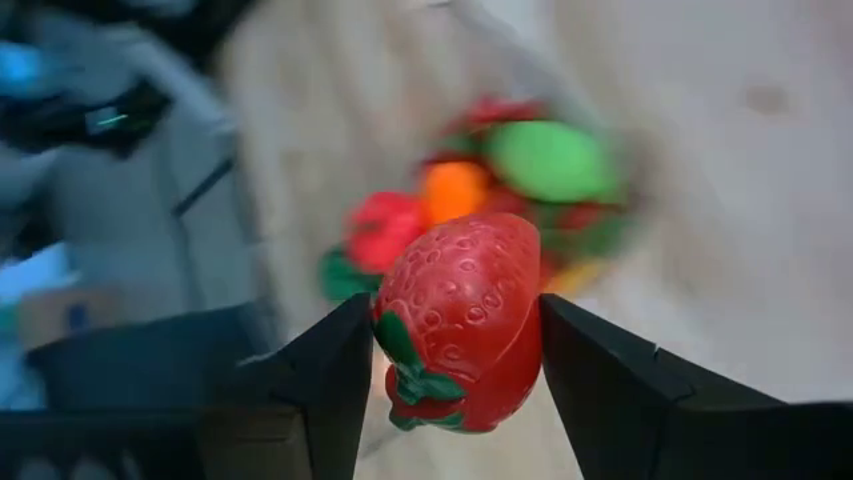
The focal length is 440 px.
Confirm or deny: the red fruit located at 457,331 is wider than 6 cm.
nope
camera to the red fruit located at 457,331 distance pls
Looks like 84 mm.
